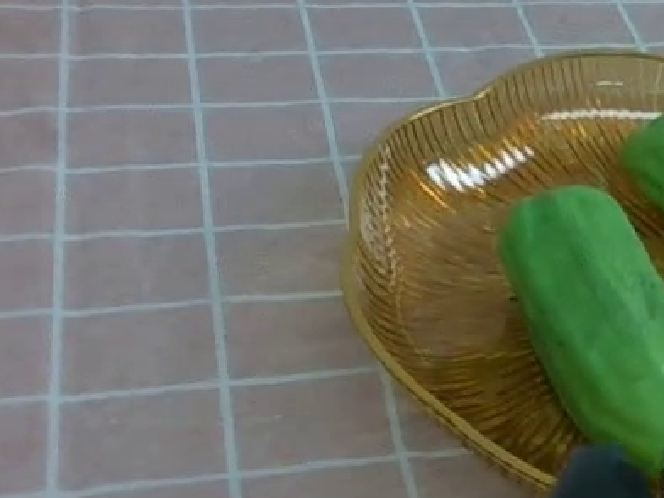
please estimate depth for the surface at [117, 368]
A rough figure will do.
49cm
Distance of the surface at [580, 102] relative to the surface at [100, 481]? A rough figure will do.
22cm
Find the depth of the surface at [114, 100]. A rough figure will do.
61cm
